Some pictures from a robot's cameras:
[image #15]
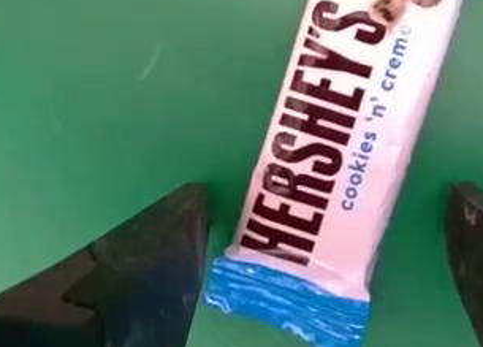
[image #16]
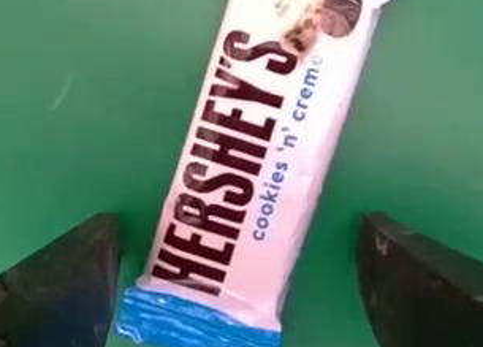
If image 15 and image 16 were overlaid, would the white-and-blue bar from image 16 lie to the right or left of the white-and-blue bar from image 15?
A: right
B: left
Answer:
B: left
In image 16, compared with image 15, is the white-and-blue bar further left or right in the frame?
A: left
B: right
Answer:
A: left
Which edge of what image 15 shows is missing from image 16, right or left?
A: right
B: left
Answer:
B: left
